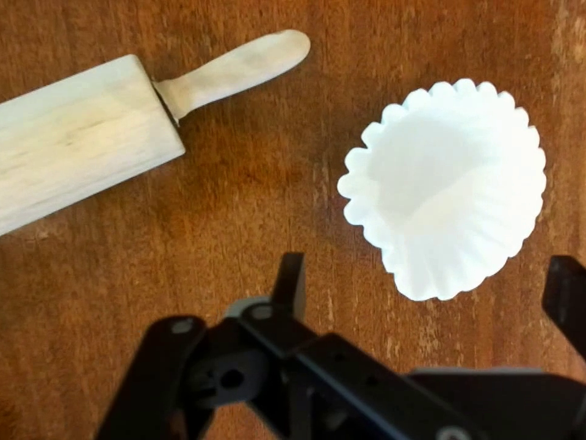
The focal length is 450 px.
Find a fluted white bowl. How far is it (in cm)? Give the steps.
Location: (445, 190)
Edges: (369, 242), (531, 124)
Span in pixels = sqrt((531 - 369)^2 + (242 - 124)^2) = 200 px
True span ≈ 13.5 cm
Depth = focal length * true span / span in pixels = 450 * 13.5 / 200 = 30.4 cm
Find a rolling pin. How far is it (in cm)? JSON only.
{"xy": [61, 143], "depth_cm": 21.0}
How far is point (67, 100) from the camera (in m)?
0.212
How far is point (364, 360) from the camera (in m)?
0.090
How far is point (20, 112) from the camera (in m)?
0.209
